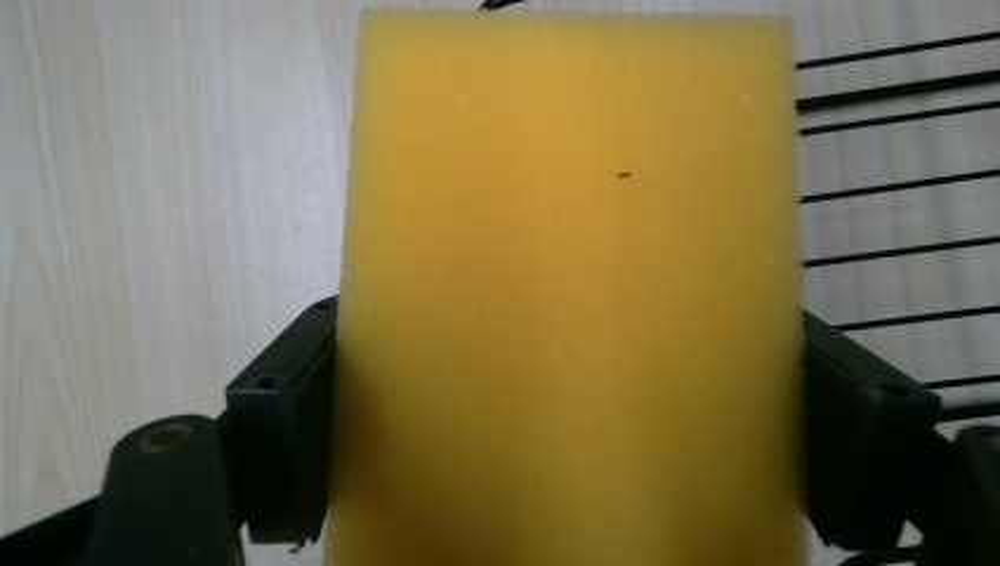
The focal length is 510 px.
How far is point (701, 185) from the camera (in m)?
0.076
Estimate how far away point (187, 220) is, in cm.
18.1
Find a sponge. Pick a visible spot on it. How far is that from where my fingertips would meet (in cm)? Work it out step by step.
Where the fingertips would meet: pixel (539, 322), depth ≈ 11.2 cm
Sponge: pixel (567, 293), depth ≈ 7.7 cm
Forward = object depth - fingertip depth = 7.7 - 11.2 = -3.5 cm
Right of the fingertips ≈ 0.1 cm
Down from the fingertips ≈ -0.7 cm
Straight-line distance = sqrt(forward^2 + right^2 + down^2) = sqrt((-3.5)^2 + 0.1^2 + (-0.7)^2) = 3.6 cm
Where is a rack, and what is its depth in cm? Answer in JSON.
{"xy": [897, 178], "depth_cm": 16.5}
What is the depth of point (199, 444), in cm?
6.2
